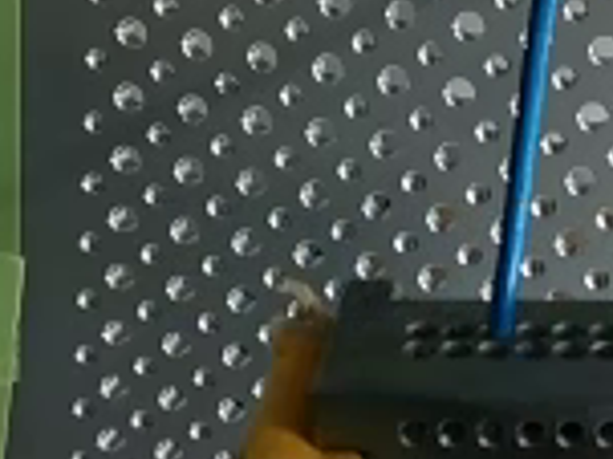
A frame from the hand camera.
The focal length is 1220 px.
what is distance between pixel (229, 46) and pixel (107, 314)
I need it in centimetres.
10.1 cm
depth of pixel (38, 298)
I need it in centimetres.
41.9 cm
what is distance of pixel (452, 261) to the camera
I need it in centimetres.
37.4 cm
